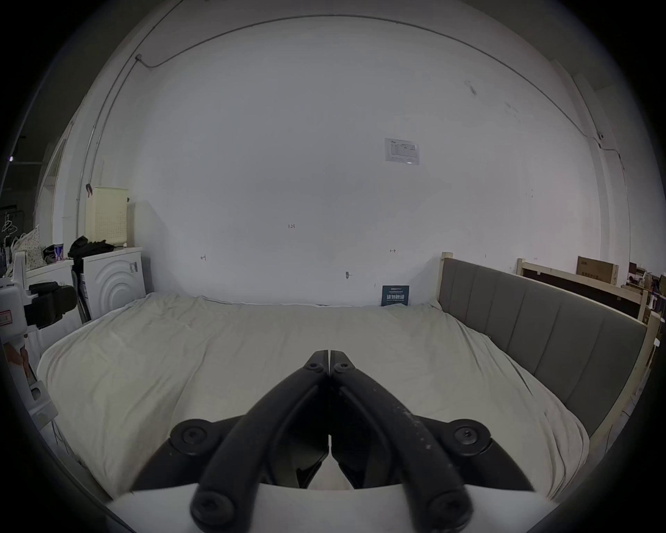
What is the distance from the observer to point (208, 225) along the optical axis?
1141 mm

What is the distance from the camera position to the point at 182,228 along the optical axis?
114.4 cm

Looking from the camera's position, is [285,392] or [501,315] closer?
[285,392]

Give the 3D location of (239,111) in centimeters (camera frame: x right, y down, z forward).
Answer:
(-66.6, -109.7, 100.3)

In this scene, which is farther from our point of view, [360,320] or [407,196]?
[407,196]

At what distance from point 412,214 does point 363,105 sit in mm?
808

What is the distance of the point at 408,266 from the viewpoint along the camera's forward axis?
1180 mm

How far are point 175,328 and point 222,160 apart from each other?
42.29 inches

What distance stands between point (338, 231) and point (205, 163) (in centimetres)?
106.7

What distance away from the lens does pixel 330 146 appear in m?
1.064

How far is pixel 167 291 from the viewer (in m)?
1.216

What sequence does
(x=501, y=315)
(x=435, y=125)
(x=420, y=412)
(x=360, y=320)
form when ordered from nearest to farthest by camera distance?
(x=420, y=412)
(x=501, y=315)
(x=360, y=320)
(x=435, y=125)

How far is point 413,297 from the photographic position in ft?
3.966

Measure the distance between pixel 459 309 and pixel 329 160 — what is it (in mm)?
1107

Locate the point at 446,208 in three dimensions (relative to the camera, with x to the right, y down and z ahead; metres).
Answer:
(0.744, -0.384, 1.118)

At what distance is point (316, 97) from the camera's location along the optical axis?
0.996 metres

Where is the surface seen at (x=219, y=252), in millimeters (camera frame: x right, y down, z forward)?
(-757, -95, 1170)

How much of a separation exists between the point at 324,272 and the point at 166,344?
915 millimetres

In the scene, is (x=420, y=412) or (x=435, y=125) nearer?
(x=420, y=412)

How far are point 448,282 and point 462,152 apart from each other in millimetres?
942

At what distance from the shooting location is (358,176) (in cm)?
109.6

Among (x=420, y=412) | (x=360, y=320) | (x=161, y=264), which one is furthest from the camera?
(x=161, y=264)

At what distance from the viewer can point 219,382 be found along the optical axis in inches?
17.36
